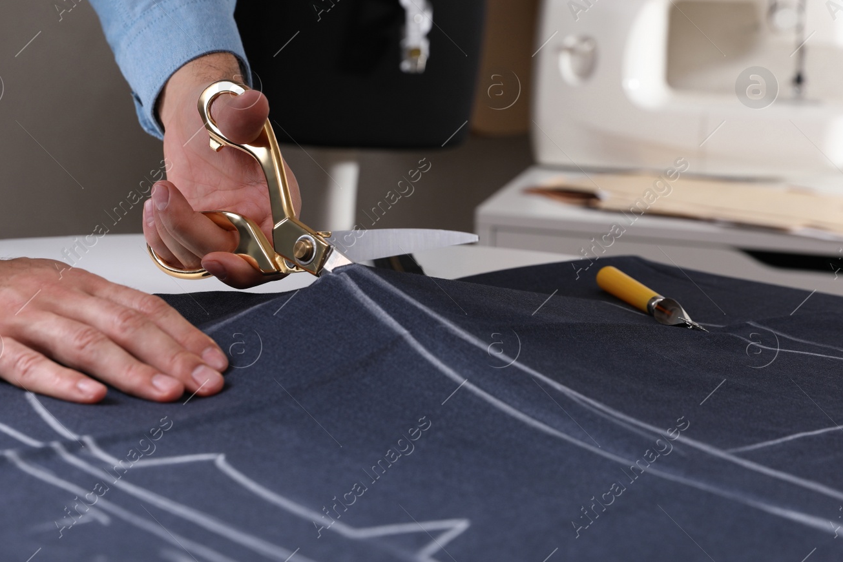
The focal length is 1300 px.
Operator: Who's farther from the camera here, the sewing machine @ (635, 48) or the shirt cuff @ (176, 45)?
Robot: The sewing machine.
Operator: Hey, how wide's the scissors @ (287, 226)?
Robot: Approximately 9.5 centimetres.
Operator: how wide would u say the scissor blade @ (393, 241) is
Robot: Approximately 1.8 centimetres.
